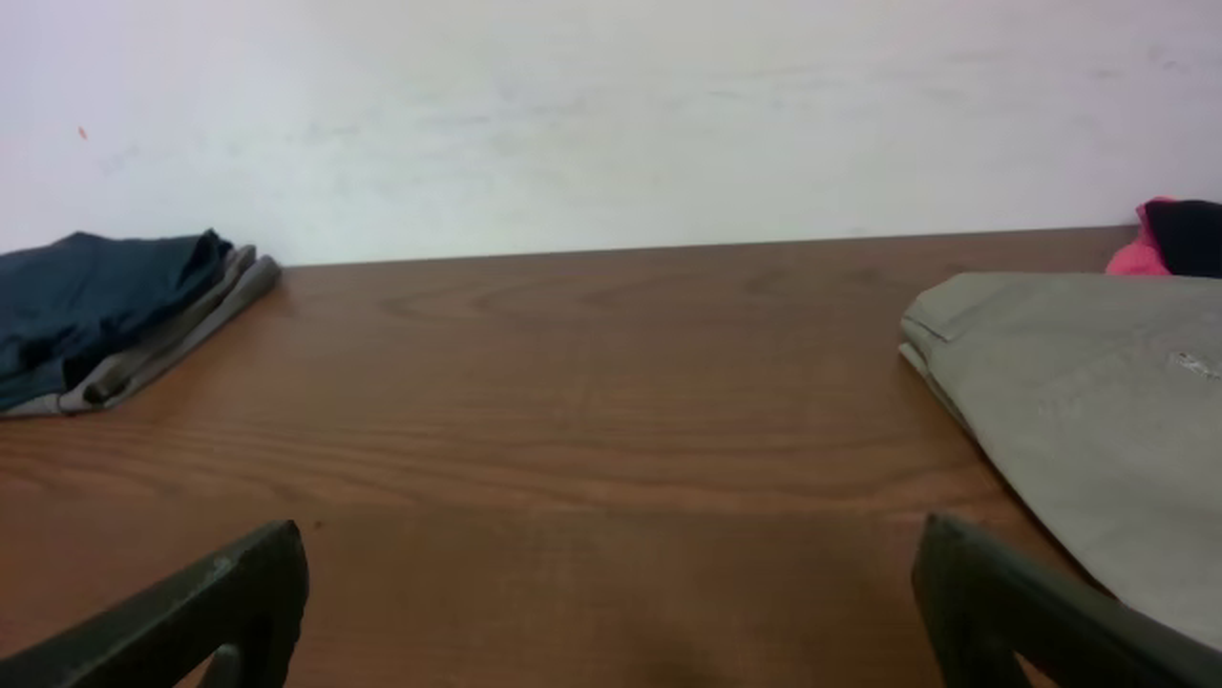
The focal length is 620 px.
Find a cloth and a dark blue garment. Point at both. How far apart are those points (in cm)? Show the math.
Cloth: at (128, 369), depth ≈ 49.5 cm
Dark blue garment: at (90, 287), depth ≈ 57.4 cm
Offset across the image ≈ 12.1 cm
Depth offset = 57.4 − 49.5 = 7.9 cm
Total distance = √(offset across the image² + depth offset²) = √(12.1² + 7.9²) = 14.5 cm
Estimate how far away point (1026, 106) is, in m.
0.49
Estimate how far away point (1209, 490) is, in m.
0.27
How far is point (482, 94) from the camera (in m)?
0.56
